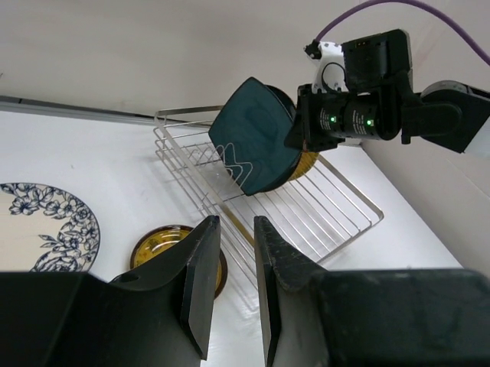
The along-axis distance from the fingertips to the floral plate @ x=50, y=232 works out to 13.9 cm.
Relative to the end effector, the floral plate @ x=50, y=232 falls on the left.
